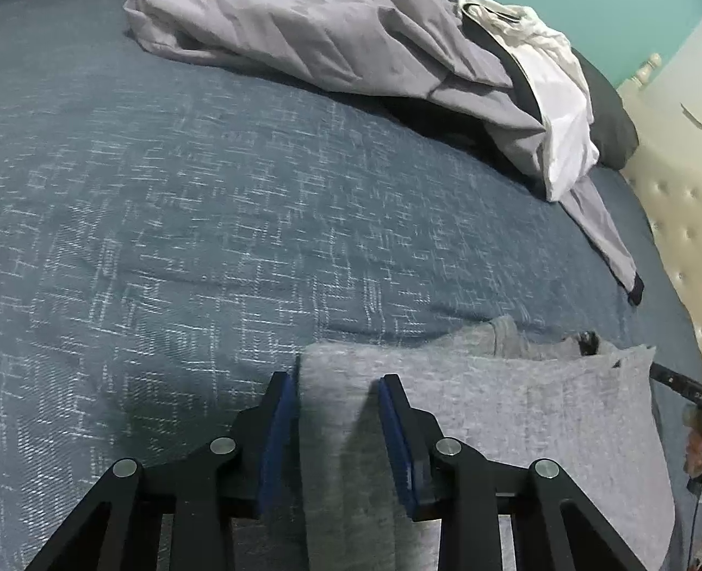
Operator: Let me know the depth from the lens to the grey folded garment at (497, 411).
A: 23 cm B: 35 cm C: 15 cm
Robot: C
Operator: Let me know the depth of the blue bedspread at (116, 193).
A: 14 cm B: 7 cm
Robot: A
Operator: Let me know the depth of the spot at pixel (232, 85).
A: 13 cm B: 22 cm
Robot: B
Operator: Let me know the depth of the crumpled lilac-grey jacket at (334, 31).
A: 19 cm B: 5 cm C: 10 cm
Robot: A
